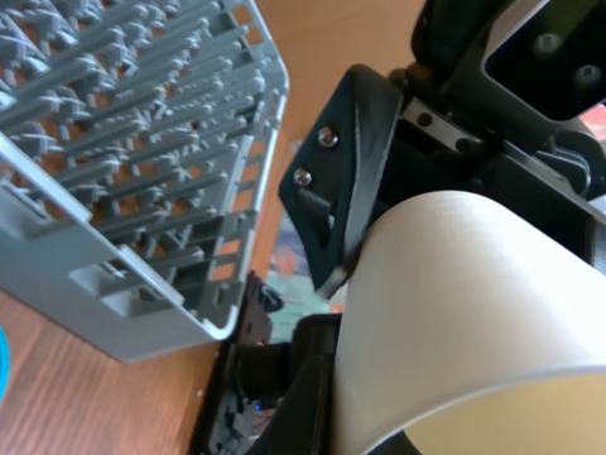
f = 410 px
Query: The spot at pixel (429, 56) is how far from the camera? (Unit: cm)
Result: roughly 16.9cm
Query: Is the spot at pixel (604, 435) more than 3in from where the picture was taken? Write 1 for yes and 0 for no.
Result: 1
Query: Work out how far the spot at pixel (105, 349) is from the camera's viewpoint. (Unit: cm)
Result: roughly 35.8cm
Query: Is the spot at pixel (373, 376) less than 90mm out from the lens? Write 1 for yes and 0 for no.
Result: 1
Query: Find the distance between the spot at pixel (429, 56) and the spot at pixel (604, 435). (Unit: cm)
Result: roughly 14.6cm
